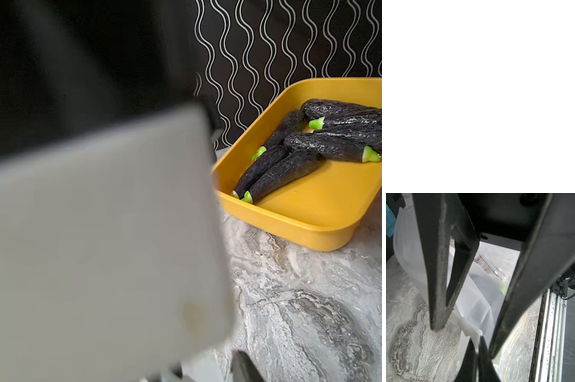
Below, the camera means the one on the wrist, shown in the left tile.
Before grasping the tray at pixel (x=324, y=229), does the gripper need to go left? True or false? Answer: False.
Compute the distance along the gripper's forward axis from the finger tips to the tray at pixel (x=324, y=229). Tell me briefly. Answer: The axial distance from the jaws to the tray at pixel (x=324, y=229) is 23.8 cm.
